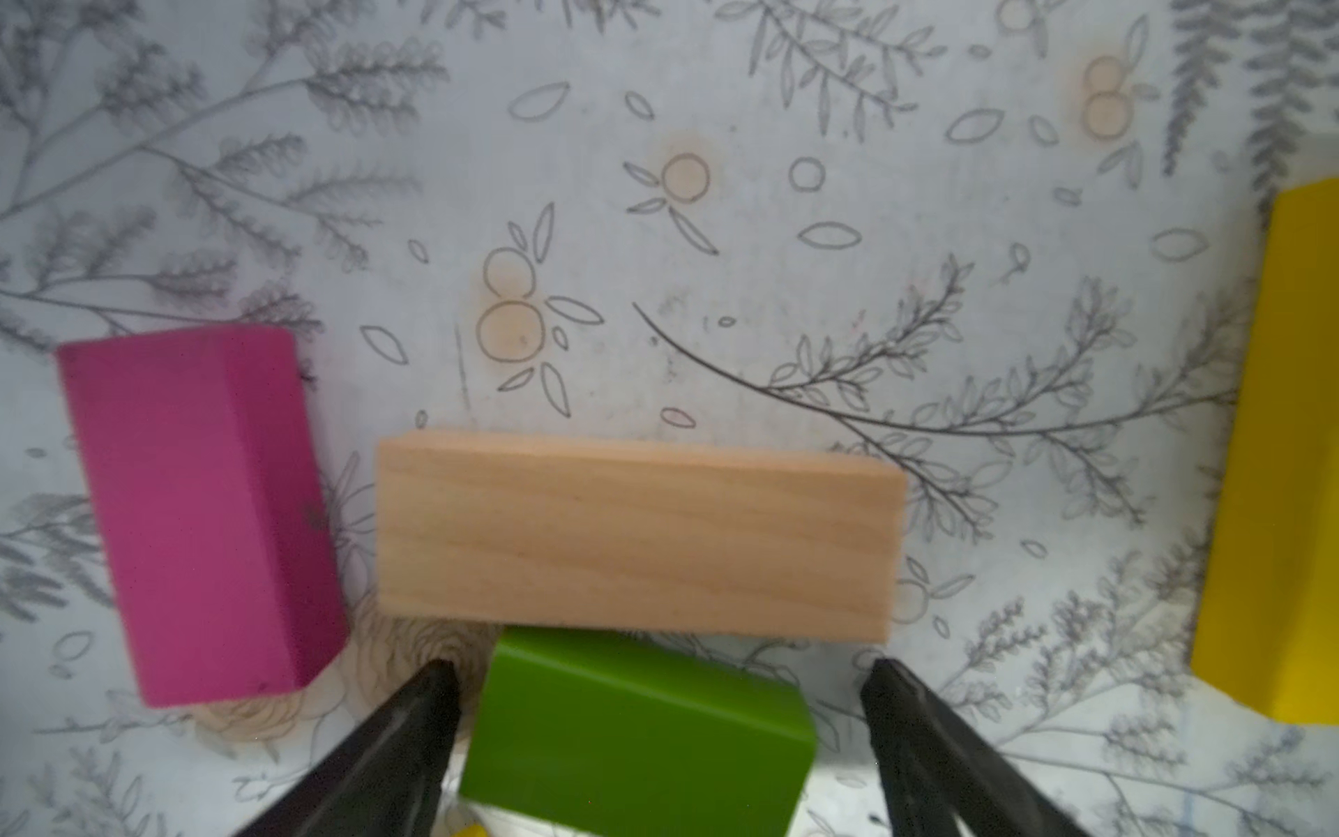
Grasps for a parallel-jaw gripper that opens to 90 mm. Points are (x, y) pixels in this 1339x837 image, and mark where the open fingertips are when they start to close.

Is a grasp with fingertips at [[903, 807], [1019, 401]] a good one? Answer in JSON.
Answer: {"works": false, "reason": "misses"}

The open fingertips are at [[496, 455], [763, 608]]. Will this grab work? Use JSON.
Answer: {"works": false, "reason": "too_narrow"}

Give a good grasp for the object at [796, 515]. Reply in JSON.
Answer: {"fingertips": [[639, 658], [649, 377]]}

